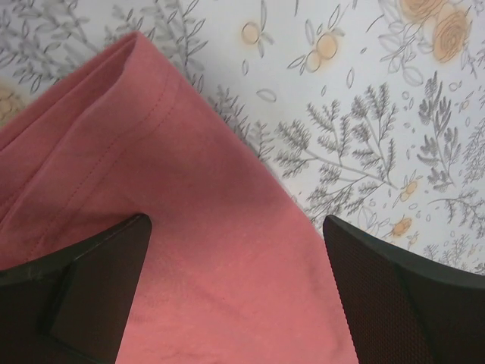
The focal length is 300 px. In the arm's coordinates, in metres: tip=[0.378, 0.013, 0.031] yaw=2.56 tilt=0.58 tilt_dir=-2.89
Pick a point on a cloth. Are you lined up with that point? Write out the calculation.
Cloth: pixel (120, 142)
Where the gripper would land: (225, 209)
Gap right in the image ≈ -0.047 m
Gap up in the image ≈ 0.044 m
Image right, in the arm's axes = (cos(yaw), sin(yaw)) = (cos(2.56), sin(2.56)) = (-0.836, 0.549)
Image up, in the arm's axes = (-sin(yaw), cos(yaw)) = (-0.549, -0.836)
Move = gap right × image right + gap up × image up = -0.047 × (-0.836, 0.549) + 0.044 × (-0.549, -0.836) = (0.015, -0.063) m
Target = tip + move = (0.378, 0.013) + (0.015, -0.063) = (0.393, -0.050) m
Length of the move = √(0.015² + (-0.063)²) = 0.065 m
Lined up (within 0.02 m)? 0.065 ≥ 0.02, so no
